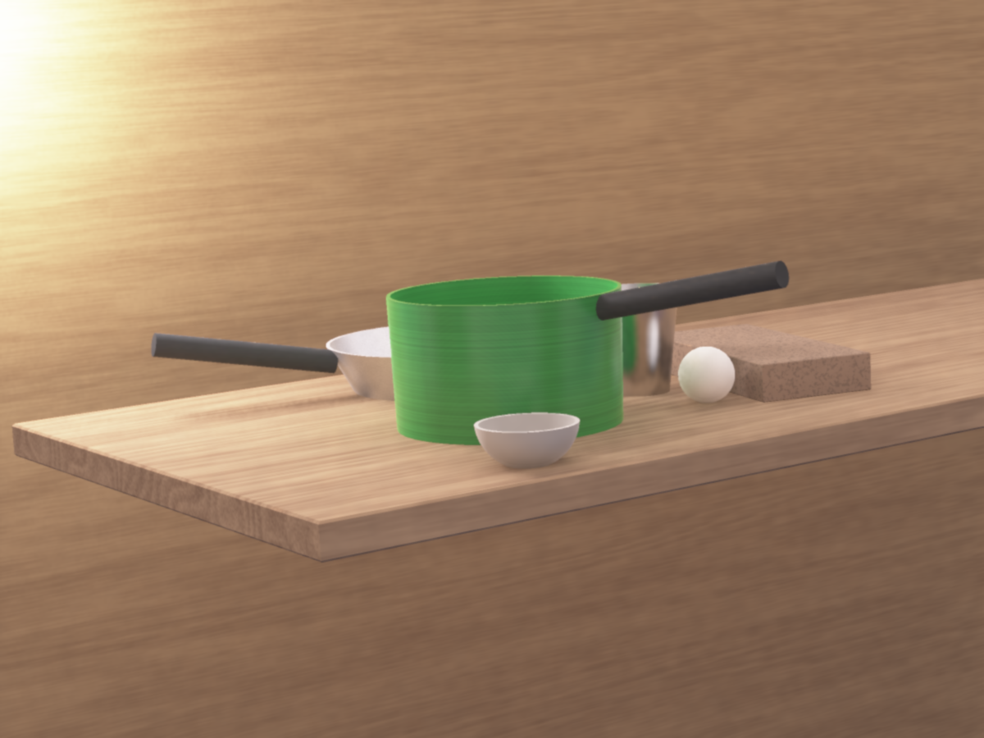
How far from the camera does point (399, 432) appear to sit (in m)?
1.837

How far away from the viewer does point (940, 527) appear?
116.98 inches

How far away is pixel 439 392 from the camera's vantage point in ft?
5.824

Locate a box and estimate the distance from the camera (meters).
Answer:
[779,362], 1.899 meters

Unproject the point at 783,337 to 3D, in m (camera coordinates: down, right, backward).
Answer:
(-0.030, 0.275, -2.045)

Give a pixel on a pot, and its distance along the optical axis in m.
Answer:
[529, 346], 1.753 m

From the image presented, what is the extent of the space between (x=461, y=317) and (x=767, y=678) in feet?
3.990

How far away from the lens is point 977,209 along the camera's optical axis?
2950mm

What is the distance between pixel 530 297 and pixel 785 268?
0.313 m

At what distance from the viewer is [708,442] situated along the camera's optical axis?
1.734m

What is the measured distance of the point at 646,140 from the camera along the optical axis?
261.7 cm

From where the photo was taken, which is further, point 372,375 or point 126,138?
point 126,138

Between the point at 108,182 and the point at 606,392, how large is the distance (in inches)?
26.89

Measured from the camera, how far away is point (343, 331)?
2.405 metres

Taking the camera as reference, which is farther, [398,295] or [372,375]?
[372,375]

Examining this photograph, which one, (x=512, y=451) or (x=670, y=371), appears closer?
(x=512, y=451)

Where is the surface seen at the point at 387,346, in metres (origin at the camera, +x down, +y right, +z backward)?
(-0.022, -0.104, -2.159)

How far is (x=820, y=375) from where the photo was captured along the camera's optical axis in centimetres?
191.5

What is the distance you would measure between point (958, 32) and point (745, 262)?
0.469 m
